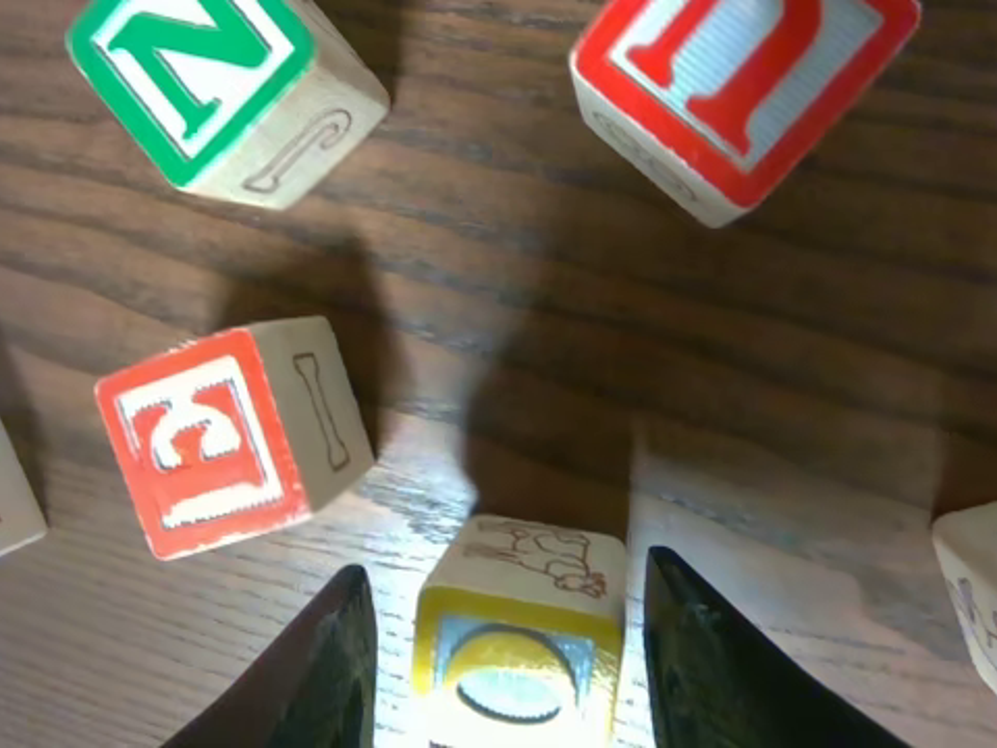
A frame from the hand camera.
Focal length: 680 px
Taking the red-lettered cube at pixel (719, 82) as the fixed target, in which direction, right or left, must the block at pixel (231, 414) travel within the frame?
right

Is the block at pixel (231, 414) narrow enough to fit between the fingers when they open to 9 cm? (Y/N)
Y

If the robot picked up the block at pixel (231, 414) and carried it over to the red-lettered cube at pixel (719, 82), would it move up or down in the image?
up

